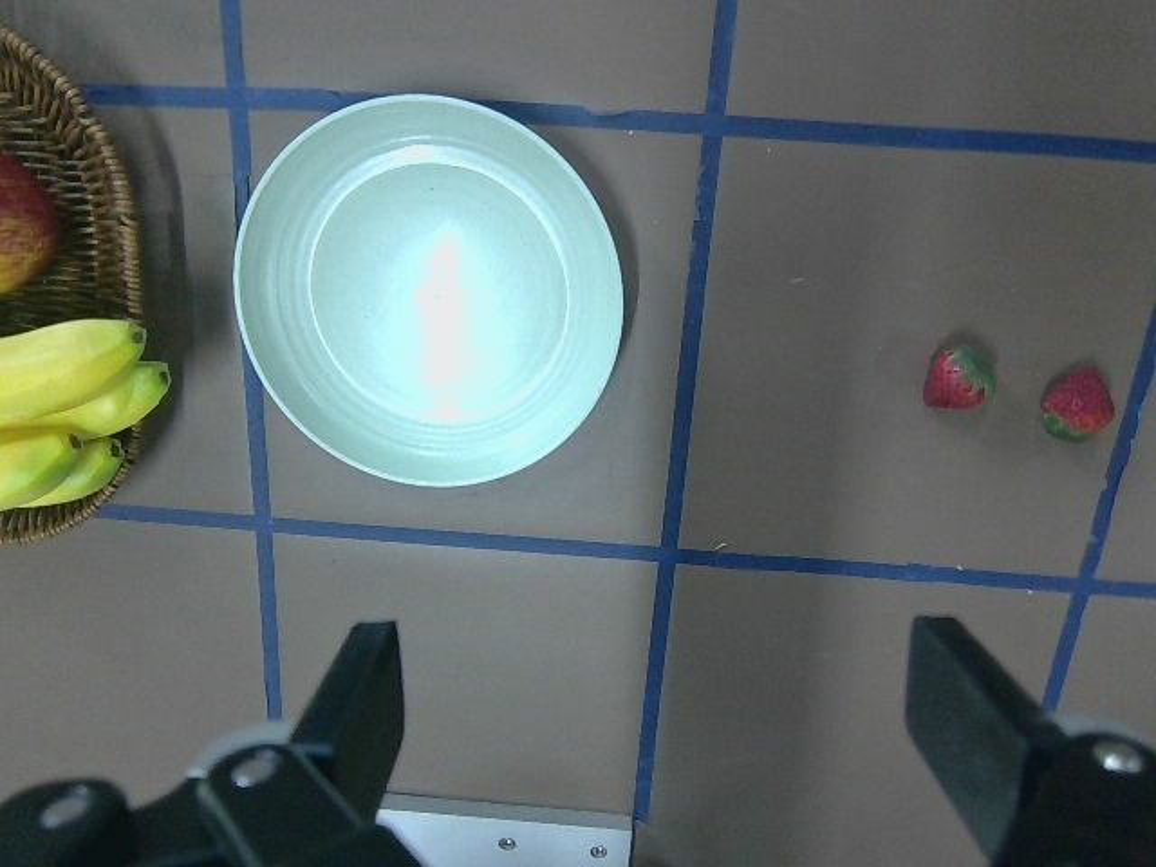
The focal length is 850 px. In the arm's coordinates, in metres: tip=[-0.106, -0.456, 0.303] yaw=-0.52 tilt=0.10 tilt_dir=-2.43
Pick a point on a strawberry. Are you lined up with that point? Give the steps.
Strawberry: at (1077, 401)
Where the gripper would land: (645, 335)
Gap right in the image ~ 0.216 m
Gap up in the image ~ -0.033 m
Image right, in the arm's axes = (cos(yaw), sin(yaw)) = (cos(-0.52), sin(-0.52)) = (0.868, -0.497)
Image up, in the arm's axes = (-sin(yaw), cos(yaw)) = (0.497, 0.868)
Move = gap right * image right + gap up * image up = 0.216 * (0.868, -0.497) + (-0.033) * (0.497, 0.868) = (0.171, -0.136) m
Goal = tip + move = (-0.106, -0.456) + (0.171, -0.136) = (0.065, -0.592) m
Length of the move = sqrt(0.171**2 + (-0.136)**2) = 0.218 m
Lined up (within 0.02 m)? 0.218 >= 0.02, so no
